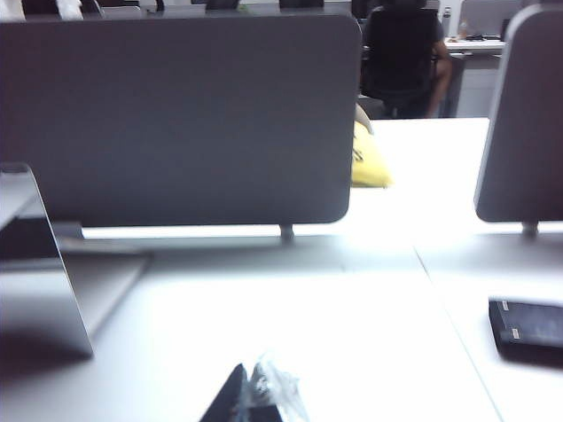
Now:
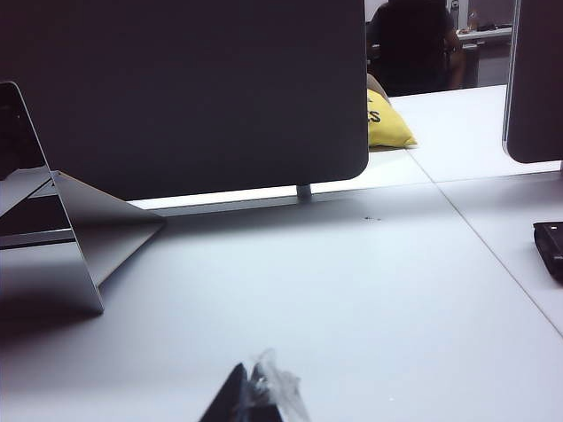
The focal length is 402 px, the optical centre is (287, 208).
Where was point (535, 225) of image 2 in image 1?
[490, 303]
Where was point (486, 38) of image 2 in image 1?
[473, 49]
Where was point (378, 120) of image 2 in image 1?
[361, 159]
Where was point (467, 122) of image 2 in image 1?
[444, 161]
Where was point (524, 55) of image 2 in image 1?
[499, 129]
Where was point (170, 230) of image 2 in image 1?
[156, 264]
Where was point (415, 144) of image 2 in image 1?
[392, 183]
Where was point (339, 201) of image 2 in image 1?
[318, 247]
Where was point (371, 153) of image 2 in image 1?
[352, 189]
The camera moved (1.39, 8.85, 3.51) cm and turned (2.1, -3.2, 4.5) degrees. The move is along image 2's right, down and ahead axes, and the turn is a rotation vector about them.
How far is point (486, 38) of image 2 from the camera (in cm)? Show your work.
Match in image 1: (473, 49)
Lens distortion: small
Without the rotation = (473, 49) rotated by (-2.1, 3.2, -4.5) degrees = (485, 47)
Disparity in y = 47 - 38 = 9 px, too small to triangulate
Estimated depth ~ 411.2 cm
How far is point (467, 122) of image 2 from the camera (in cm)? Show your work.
Match in image 1: (444, 161)
Lens distortion: small
Without the rotation = (444, 161) rotated by (-2.1, 3.2, -4.5) degrees = (466, 162)
Disparity in y = 162 - 122 = 40 px
Pixels from centre = 162 - 208 = -46 px
Depth = (focal length * move down - pixels from centre * move ahead) / disparity = (402 * 8.85 - (-46) * 3.51) / 40 = (3557.7 - (-161.46)) / 40 = 3719.16 / 40 = 93.0 cm
